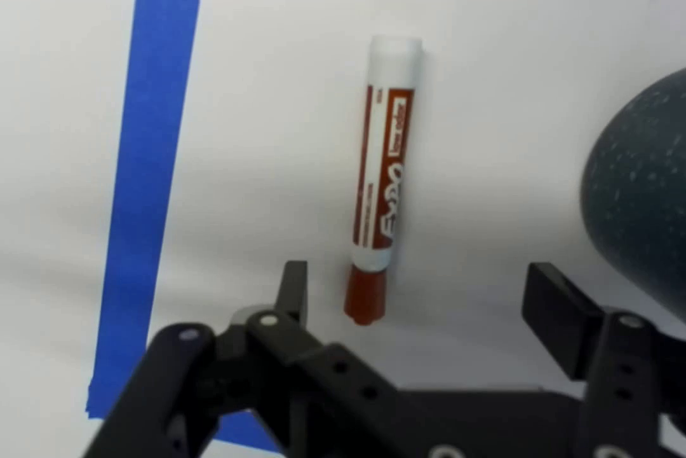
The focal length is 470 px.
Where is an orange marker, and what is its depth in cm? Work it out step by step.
Location: (382, 172)
Endpoints: (369, 325), (397, 38)
Size in pixels = √((397 − 369)² + (325 − 38)²) = 288 px
Actual size ≈ 11.7 cm
Depth = focal length × actual size / size in pixels = 470 × 11.7 / 288 = 19.1 cm
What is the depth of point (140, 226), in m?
0.205
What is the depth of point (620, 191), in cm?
16.6
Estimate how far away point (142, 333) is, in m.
0.225
